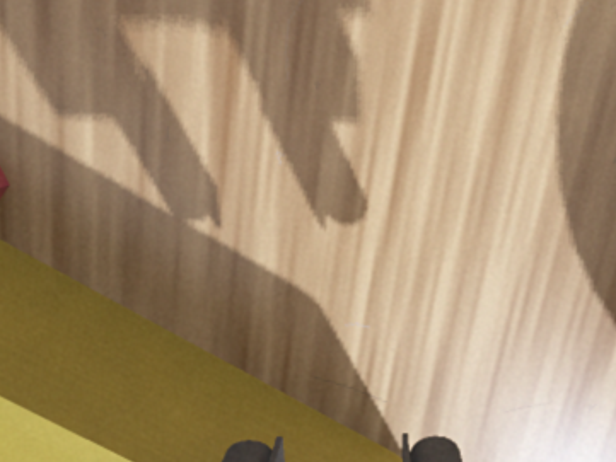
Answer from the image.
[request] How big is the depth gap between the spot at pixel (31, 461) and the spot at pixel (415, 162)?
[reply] The spot at pixel (31, 461) is more remote from the camera than the spot at pixel (415, 162) by 36 millimetres.
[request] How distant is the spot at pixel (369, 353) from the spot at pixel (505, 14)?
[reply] As the crow flies, the spot at pixel (505, 14) to the spot at pixel (369, 353) is 99 millimetres.
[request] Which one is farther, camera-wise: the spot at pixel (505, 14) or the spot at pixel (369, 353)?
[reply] Of the spot at pixel (505, 14) and the spot at pixel (369, 353), the more remote from the camera is the spot at pixel (369, 353).
